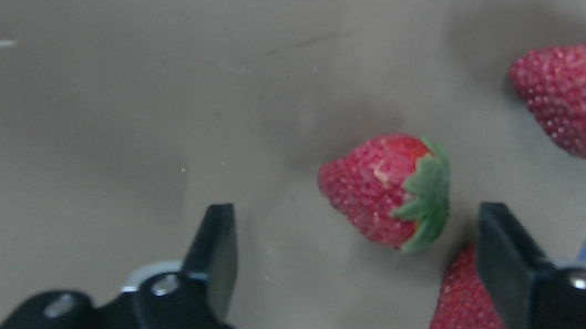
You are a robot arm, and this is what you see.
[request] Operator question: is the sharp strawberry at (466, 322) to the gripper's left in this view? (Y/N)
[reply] N
